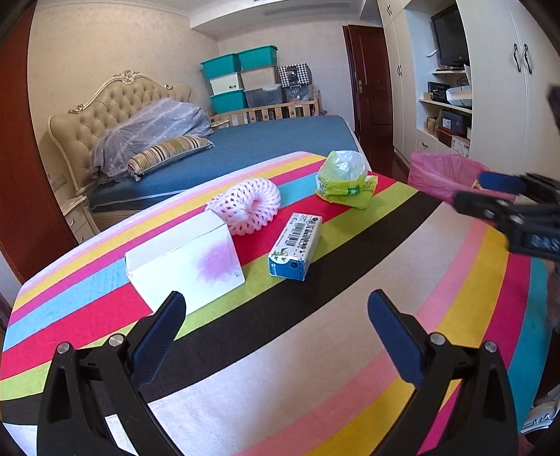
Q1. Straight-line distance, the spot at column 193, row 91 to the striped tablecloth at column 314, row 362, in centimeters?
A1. The distance from the spot at column 193, row 91 to the striped tablecloth at column 314, row 362 is 352.8cm.

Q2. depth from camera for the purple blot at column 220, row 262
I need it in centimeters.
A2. The depth of the purple blot at column 220, row 262 is 17.7cm.

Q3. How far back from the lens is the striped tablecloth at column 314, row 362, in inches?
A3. The distance between the lens and the striped tablecloth at column 314, row 362 is 5.2in.

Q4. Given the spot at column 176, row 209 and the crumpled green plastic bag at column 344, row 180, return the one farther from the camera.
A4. Of the two, the spot at column 176, row 209 and the crumpled green plastic bag at column 344, row 180, the farther is the spot at column 176, row 209.

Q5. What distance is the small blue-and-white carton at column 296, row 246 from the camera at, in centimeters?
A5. From the lens, the small blue-and-white carton at column 296, row 246 is about 19.5cm away.

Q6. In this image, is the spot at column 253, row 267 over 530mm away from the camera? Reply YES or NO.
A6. NO

